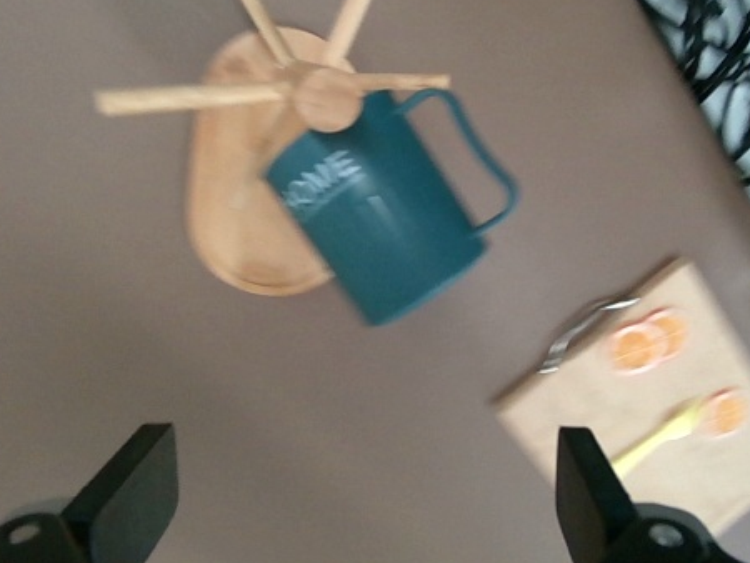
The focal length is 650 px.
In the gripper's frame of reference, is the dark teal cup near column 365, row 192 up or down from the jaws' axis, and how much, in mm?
63 up
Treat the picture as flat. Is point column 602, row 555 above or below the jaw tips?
below
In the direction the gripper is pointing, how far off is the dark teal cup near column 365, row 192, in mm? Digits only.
140
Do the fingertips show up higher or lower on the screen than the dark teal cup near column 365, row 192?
lower
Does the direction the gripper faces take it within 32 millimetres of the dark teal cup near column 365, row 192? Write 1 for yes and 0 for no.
0
